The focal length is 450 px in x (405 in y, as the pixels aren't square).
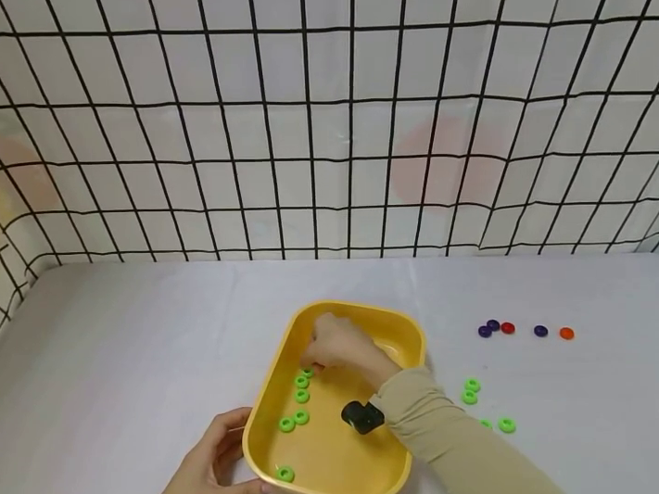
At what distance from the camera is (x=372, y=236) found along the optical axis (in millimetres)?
691

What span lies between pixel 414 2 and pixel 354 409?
46.9 cm

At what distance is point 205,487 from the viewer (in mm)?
399

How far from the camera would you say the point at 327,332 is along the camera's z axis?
0.489 metres

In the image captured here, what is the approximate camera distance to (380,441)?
478mm

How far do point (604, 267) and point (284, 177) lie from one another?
507 mm

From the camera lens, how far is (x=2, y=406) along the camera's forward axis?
0.507 m

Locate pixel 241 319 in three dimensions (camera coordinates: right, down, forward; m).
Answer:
(-0.126, 0.115, 0.633)

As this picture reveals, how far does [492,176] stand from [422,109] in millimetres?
142

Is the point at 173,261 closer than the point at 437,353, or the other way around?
the point at 437,353

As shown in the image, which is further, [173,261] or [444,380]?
[173,261]

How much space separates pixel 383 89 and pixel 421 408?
38.8cm

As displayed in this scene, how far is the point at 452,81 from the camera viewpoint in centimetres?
52.7

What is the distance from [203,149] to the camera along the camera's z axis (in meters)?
0.578

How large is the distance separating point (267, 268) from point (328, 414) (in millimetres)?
278

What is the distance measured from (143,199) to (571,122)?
57.1cm

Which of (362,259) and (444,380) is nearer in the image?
(444,380)

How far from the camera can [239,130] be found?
56.2 cm

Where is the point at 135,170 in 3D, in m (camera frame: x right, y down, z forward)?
(-0.261, -0.114, 0.599)

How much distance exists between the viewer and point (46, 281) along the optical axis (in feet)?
2.236

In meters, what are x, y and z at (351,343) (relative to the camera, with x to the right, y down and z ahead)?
(0.023, 0.110, 0.458)
